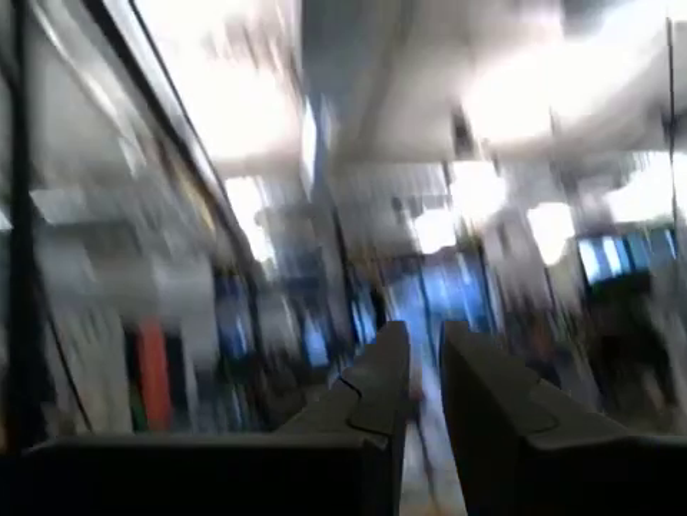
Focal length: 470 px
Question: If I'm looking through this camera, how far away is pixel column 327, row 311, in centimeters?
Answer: around 411.0 centimeters

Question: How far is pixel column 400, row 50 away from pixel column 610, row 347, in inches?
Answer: around 131.5 inches

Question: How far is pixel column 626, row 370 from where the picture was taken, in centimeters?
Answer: around 418.8 centimeters

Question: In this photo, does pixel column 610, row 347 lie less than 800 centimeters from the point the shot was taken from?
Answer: yes

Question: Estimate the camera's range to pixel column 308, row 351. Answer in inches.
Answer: around 160.5 inches

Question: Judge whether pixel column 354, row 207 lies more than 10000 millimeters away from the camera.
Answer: no

